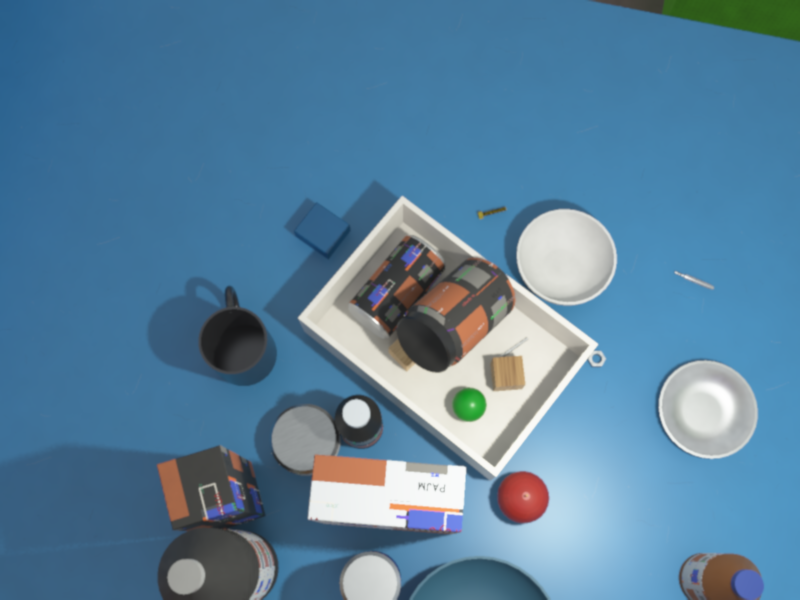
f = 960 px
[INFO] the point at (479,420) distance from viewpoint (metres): 1.197
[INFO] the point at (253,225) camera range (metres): 1.265
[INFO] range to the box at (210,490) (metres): 0.976
